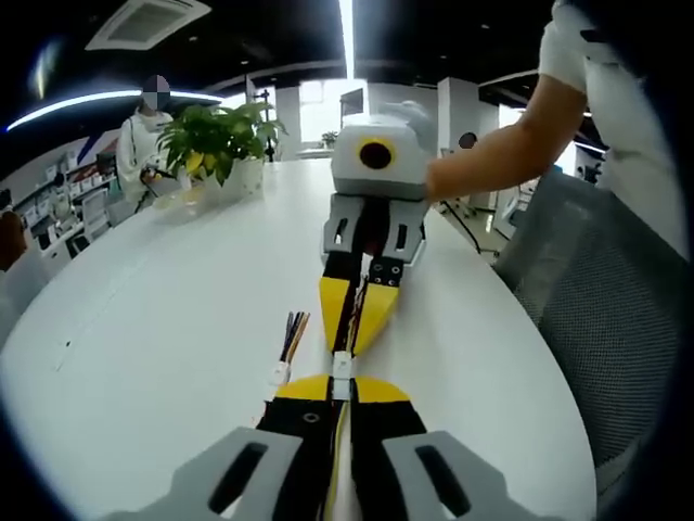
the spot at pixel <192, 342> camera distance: 17.1 centimetres
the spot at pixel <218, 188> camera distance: 54.0 centimetres
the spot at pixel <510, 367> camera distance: 14.0 centimetres
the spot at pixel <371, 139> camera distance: 14.3 centimetres
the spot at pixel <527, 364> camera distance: 13.9 centimetres
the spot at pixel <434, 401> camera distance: 12.9 centimetres
